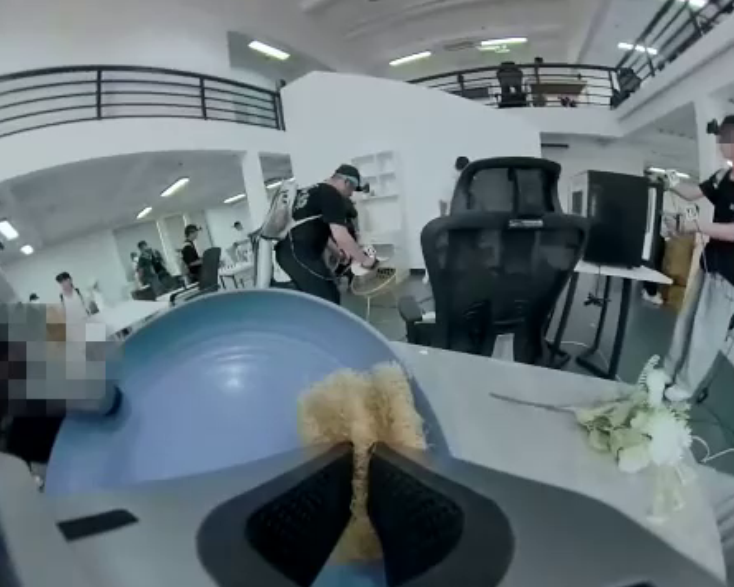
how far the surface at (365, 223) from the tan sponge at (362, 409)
About 3.72 m
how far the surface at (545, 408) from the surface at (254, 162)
About 4.28 m
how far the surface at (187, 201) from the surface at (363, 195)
About 3.98 m
